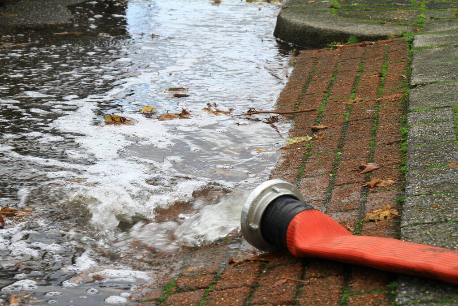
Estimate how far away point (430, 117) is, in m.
3.559
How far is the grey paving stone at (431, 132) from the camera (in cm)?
327.7
